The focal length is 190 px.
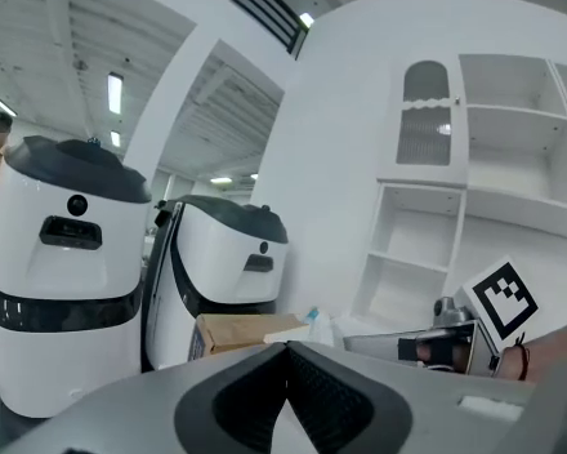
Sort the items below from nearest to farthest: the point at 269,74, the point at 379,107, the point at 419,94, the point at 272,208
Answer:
the point at 419,94
the point at 379,107
the point at 272,208
the point at 269,74

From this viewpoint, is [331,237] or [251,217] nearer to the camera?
[251,217]

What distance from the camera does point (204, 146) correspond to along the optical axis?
156.26 inches

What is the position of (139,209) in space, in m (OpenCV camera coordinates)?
(-0.455, -0.061, 0.542)

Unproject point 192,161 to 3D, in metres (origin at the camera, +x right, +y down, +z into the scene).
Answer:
(-2.469, -1.801, 4.966)

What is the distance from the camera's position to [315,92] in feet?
4.663

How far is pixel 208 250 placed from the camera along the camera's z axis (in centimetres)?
70.1

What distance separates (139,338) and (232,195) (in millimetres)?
5200

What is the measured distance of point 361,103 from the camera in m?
1.078

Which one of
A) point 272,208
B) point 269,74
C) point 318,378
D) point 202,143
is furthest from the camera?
point 202,143

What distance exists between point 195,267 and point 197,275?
32 mm

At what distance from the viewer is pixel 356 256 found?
35.55 inches

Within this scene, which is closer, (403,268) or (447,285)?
(447,285)

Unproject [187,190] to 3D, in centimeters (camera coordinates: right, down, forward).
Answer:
(-306.8, -120.7, 588.5)

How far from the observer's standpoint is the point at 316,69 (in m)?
1.498

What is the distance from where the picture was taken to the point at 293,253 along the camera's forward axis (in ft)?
3.870

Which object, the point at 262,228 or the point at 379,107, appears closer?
the point at 262,228

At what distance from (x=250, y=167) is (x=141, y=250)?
3920 millimetres

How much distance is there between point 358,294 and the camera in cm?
63.0

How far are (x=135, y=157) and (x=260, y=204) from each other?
3.056 feet

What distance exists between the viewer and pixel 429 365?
0.396 ft

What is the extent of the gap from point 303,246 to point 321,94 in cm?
118.5

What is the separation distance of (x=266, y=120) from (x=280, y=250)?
2423 millimetres
